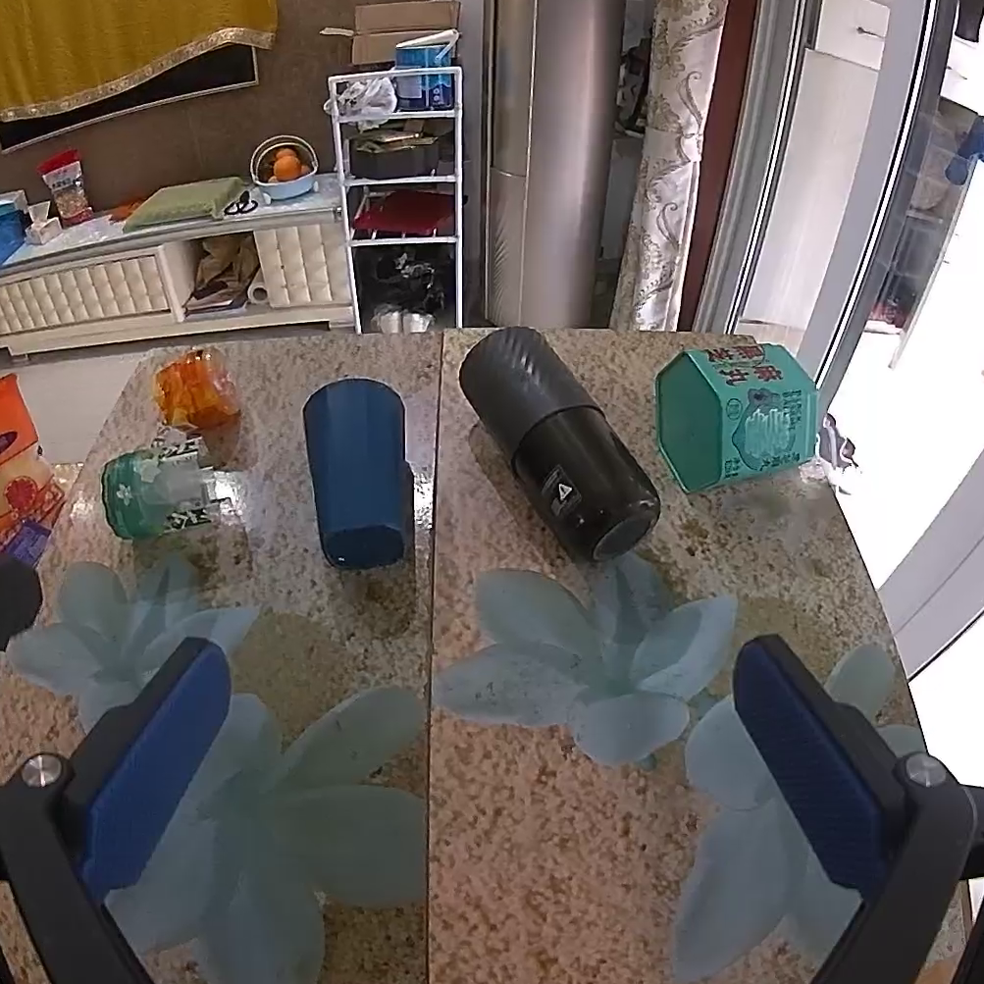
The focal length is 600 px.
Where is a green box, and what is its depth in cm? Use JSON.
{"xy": [737, 408], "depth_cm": 37.0}
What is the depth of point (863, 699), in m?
0.319
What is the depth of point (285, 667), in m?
0.342
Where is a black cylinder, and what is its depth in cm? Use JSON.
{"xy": [574, 466], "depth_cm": 37.0}
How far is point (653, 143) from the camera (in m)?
1.288
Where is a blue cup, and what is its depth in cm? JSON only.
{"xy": [361, 475], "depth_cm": 37.4}
